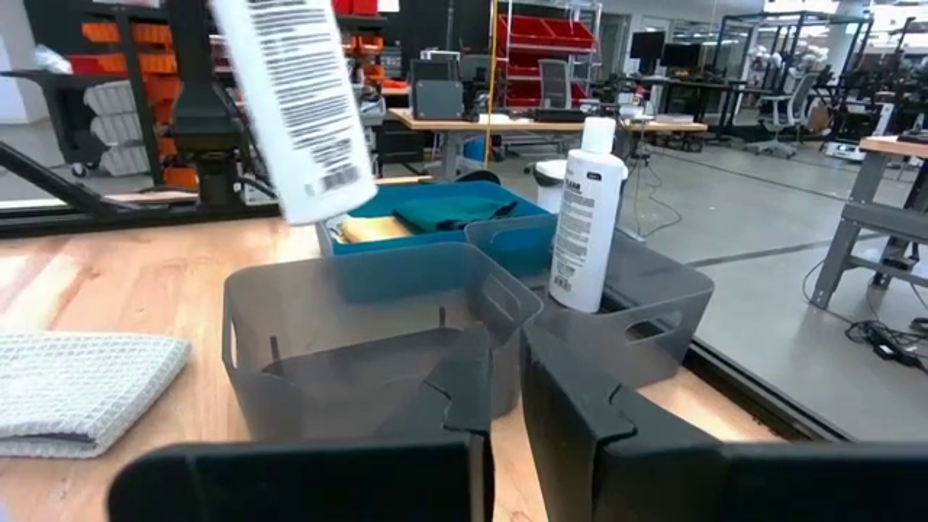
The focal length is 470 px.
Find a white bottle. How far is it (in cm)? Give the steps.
Location: (598, 173)
Edge pixels: (561, 209), (615, 218)
Size in pixels = √((615 − 561)² + (218 − 209)²) = 55 px
Real size ≈ 5.0 cm
Depth = focal length × real size / size in pixels = 470 × 5.0 / 55 = 42.7 cm
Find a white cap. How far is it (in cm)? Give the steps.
Location: (598, 125)
Edge pixels: (595, 153), (601, 117)
Size in pixels = √((601 − 595)² + (153 − 117)²) = 36 px
Real size ≈ 3.2 cm
Depth = focal length × real size / size in pixels = 470 × 3.2 / 36 = 41.8 cm
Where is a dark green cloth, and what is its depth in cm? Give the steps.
Location: (429, 215)
Edge pixels: (398, 218), (515, 207)
Size in pixels = √((515 − 398)² + (218 − 207)²) = 118 px
Real size ≈ 14.4 cm
Depth = focal length × real size / size in pixels = 470 × 14.4 / 118 = 57.4 cm
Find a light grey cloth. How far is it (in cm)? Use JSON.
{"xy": [81, 379], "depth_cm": 31.6}
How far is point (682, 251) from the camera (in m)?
2.922
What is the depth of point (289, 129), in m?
0.252
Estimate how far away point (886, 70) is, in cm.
480.0
